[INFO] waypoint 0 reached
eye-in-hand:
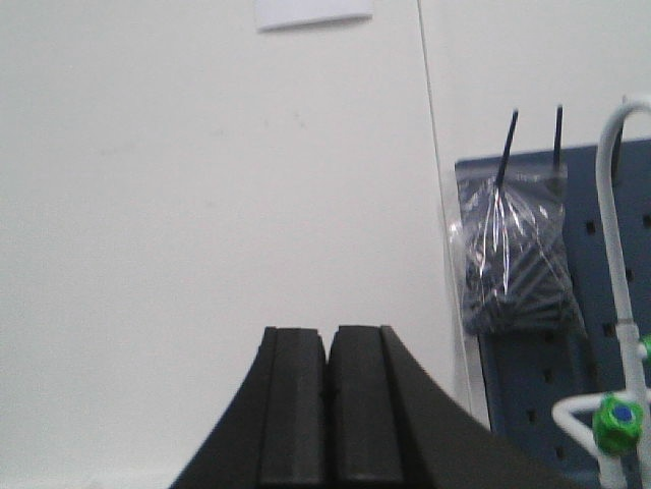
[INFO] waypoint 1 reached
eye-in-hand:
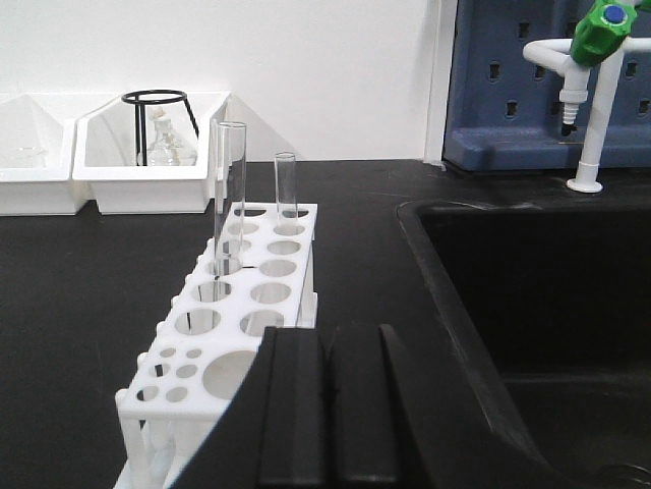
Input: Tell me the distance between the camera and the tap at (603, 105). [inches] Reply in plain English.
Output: Approximately 25.5 inches.
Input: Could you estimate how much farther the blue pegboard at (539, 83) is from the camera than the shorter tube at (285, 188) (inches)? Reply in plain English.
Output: I'd say 15.9 inches.
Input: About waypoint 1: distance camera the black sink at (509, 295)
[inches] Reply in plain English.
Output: Roughly 27.3 inches.
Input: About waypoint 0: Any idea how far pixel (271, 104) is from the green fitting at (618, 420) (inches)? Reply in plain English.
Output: approx 26.4 inches
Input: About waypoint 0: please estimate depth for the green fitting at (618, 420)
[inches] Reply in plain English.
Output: About 18.7 inches from the camera.
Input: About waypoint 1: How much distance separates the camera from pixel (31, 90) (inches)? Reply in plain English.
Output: Approximately 30.4 inches.
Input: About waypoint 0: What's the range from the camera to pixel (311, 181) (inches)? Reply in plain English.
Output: I'd say 33.9 inches.
